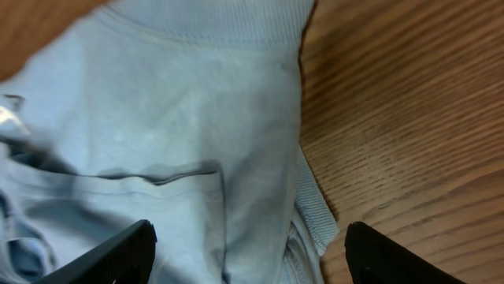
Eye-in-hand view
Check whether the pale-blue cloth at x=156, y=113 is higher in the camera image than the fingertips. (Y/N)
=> Y
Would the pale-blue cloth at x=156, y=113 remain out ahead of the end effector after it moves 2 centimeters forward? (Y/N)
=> Y
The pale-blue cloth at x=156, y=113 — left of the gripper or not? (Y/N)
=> Y
